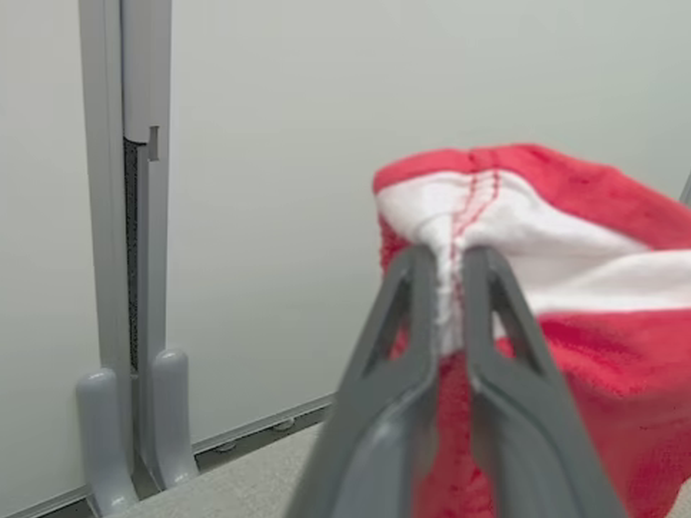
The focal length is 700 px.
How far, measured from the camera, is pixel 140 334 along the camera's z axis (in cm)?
70.2

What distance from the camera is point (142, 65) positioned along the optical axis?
556 mm

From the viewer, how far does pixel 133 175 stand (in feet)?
1.974

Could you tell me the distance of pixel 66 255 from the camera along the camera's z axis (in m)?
0.656

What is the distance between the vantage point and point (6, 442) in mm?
740

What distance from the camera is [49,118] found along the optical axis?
1.972 feet

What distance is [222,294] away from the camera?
2.330 ft
